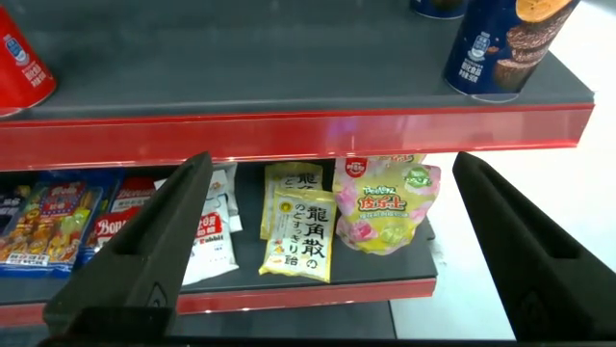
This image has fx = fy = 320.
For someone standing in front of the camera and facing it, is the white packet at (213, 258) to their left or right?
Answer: right
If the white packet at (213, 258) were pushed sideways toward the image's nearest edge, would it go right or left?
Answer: left
